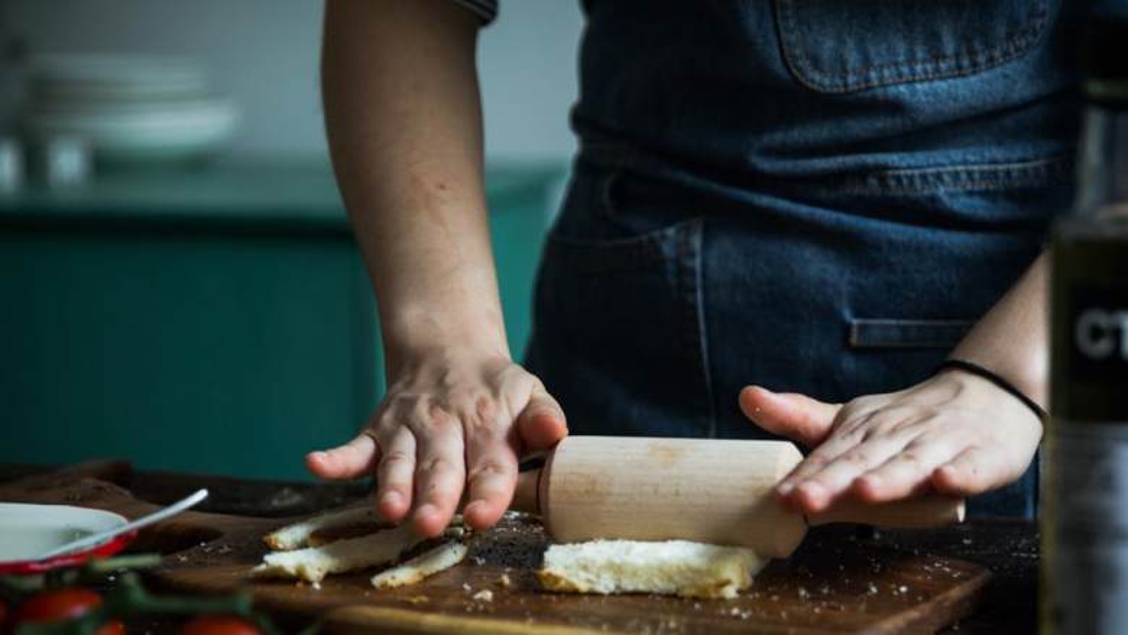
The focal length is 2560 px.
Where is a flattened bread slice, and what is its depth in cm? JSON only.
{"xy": [650, 569], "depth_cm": 146.7}
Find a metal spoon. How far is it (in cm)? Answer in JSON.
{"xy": [127, 525], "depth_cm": 148.5}
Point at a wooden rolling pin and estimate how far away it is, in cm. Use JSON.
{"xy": [691, 493], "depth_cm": 152.5}
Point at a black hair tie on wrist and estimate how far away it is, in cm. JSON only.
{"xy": [995, 382], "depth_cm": 159.1}
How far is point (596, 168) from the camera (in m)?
1.98
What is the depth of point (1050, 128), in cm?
181.7
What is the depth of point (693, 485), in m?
1.53
